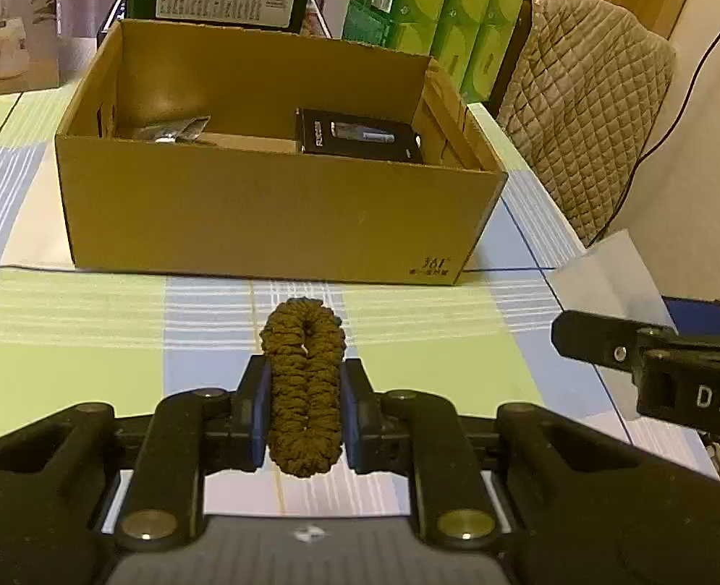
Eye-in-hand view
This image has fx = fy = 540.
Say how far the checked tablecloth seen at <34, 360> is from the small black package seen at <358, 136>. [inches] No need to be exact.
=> 15 inches
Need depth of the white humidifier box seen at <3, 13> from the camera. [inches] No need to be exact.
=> 17 inches
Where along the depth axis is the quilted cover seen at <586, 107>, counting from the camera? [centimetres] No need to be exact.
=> 90 centimetres
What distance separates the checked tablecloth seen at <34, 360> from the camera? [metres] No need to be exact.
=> 0.33 metres
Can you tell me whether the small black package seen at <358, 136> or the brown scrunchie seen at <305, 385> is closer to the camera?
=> the brown scrunchie
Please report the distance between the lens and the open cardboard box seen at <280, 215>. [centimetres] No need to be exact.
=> 39 centimetres
